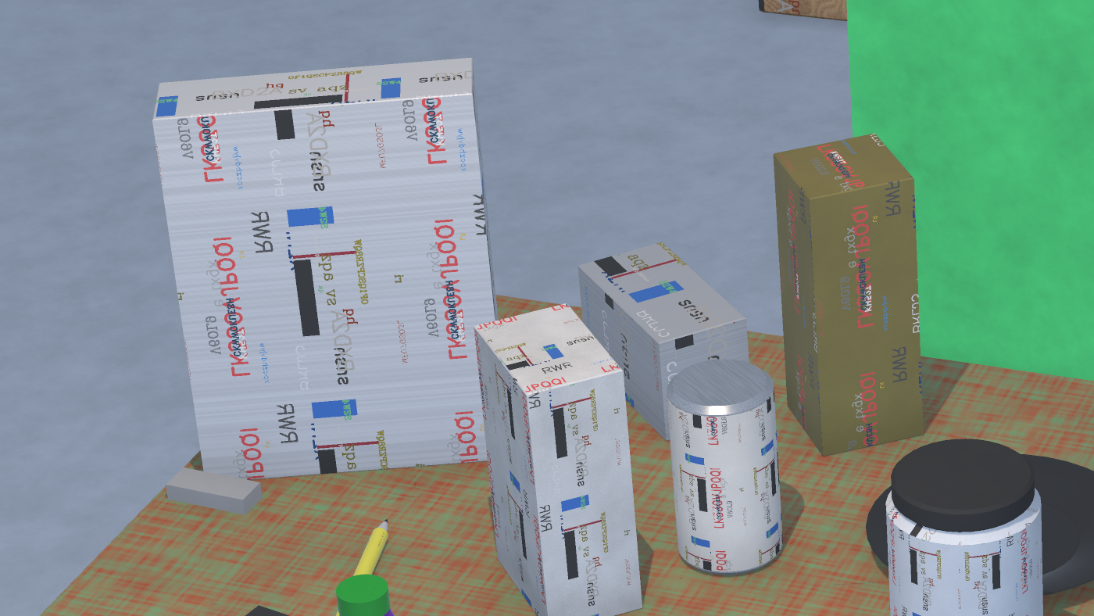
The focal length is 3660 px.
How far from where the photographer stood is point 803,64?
4534mm

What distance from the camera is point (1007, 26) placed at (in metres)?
3.602

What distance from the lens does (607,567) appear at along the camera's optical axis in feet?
7.332

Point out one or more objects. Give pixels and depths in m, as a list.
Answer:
- jar [964,532]: 2.059 m

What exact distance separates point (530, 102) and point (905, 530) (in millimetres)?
2467

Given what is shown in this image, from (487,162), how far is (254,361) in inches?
78.42

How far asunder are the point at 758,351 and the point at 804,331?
15.0cm

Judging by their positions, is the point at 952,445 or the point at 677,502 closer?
the point at 952,445

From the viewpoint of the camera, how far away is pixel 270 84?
2336 millimetres

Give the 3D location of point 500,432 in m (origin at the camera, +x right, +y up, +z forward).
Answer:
(-0.028, -0.076, 2.239)

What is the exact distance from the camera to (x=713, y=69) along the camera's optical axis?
4541 millimetres

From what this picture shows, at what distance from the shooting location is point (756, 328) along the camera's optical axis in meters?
3.956

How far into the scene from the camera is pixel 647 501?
2.368 meters

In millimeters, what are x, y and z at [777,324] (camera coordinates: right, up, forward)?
(249, -18, 3960)

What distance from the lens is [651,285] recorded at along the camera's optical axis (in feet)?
8.091

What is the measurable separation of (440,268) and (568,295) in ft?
5.577

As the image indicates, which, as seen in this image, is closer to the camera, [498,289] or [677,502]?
[677,502]

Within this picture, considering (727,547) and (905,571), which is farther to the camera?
(727,547)
